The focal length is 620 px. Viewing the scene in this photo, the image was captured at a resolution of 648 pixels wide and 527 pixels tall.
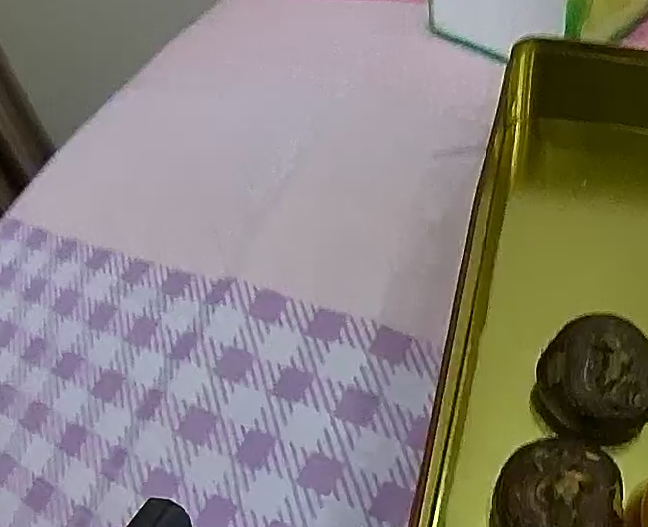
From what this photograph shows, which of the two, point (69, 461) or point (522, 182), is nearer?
point (69, 461)

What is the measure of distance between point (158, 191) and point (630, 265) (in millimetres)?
219

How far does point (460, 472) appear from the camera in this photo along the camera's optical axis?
17.8 cm

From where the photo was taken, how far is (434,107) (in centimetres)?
29.8

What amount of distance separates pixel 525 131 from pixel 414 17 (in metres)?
0.141

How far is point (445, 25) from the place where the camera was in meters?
0.333

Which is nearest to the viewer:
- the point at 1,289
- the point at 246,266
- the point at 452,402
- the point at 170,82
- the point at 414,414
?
the point at 452,402

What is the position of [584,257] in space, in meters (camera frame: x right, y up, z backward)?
(0.099, 0.004, -0.220)

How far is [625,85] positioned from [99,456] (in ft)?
0.876

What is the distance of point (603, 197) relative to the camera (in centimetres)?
23.8

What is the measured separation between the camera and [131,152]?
32.4 centimetres

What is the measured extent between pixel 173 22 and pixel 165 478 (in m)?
0.644

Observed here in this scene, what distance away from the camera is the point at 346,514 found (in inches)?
6.94

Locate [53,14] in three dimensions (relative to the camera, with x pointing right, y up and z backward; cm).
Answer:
(-40.9, 36.7, -78.7)

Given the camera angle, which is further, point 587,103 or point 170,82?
point 170,82

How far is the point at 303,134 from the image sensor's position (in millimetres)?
301

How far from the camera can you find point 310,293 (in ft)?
0.769

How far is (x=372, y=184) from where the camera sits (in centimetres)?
26.8

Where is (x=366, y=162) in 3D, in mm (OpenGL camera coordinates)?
(19, 46, -278)

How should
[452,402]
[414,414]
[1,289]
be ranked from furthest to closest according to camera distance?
[1,289], [414,414], [452,402]

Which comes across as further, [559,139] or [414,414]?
[559,139]

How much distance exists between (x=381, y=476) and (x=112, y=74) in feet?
2.665

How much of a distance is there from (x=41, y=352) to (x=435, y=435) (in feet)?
0.603
